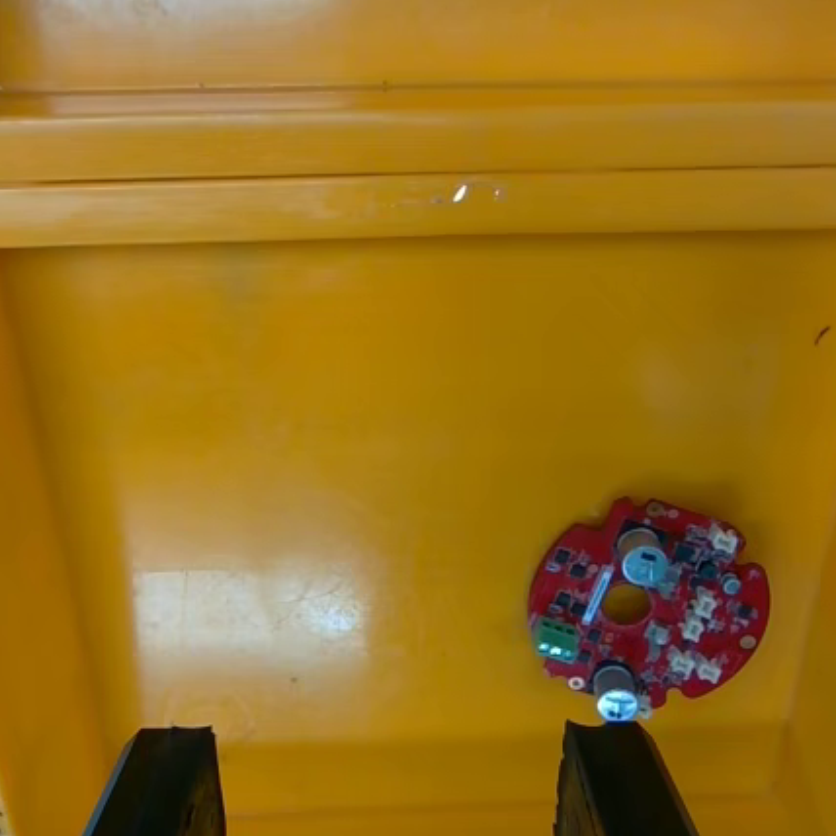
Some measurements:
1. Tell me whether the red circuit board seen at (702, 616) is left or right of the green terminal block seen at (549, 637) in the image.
right
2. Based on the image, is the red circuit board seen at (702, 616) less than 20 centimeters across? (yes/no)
Yes
